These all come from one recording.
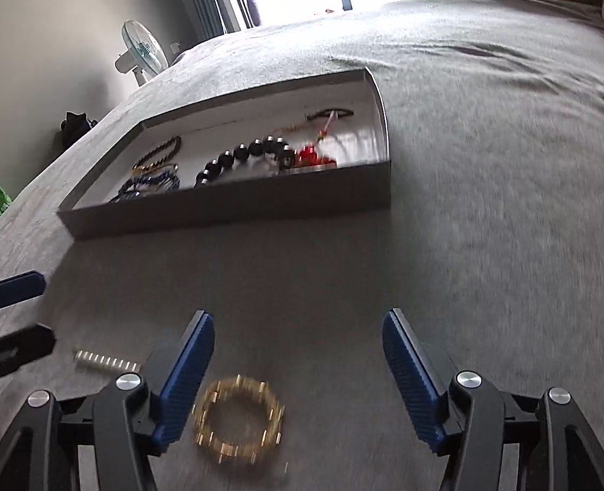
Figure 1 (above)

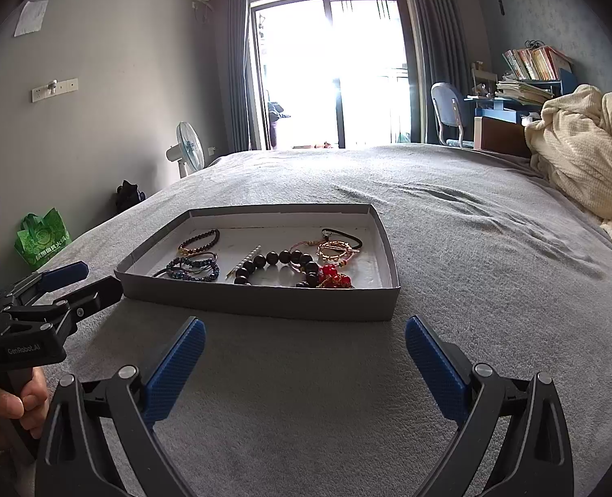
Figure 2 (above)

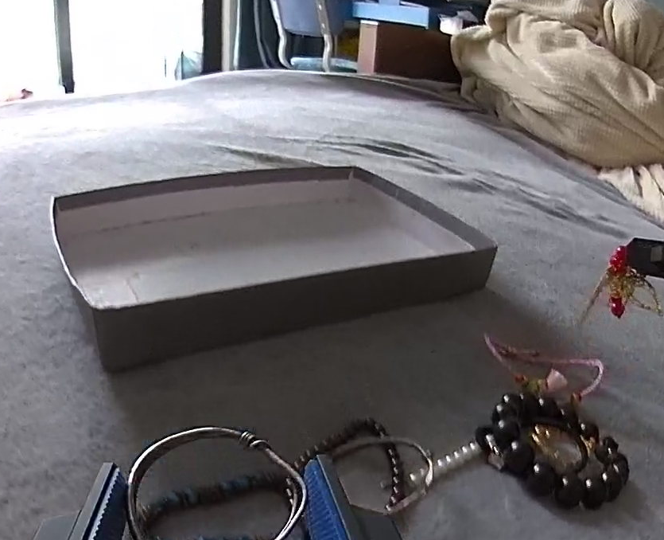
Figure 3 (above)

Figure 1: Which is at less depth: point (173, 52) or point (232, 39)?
point (232, 39)

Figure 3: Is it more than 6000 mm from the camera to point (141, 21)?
no

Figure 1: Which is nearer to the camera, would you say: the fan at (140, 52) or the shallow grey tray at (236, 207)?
shallow grey tray

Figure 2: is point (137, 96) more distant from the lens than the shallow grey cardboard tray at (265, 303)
yes

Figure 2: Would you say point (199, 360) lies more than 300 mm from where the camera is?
no

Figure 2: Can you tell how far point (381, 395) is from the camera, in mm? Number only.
137

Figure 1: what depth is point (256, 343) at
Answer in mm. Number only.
154

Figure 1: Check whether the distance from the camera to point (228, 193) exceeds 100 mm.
yes

